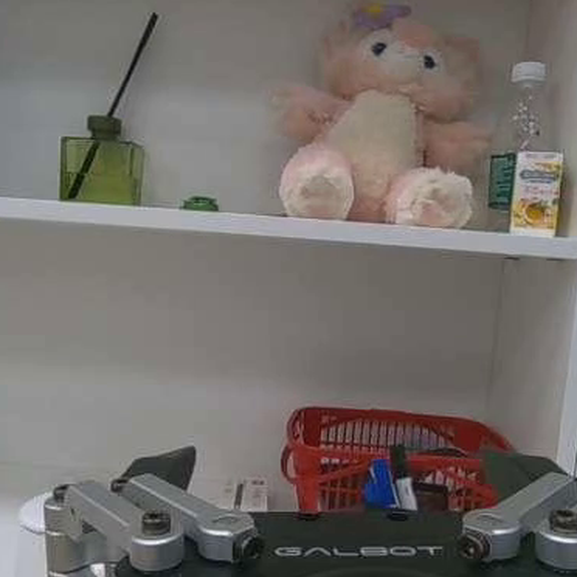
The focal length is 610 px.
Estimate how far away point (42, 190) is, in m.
0.767
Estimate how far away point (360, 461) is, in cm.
60.1
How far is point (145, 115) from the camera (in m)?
0.767
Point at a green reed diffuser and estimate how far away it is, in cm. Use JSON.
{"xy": [100, 163], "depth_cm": 73.5}
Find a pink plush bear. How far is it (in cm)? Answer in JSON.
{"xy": [390, 154], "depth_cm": 63.8}
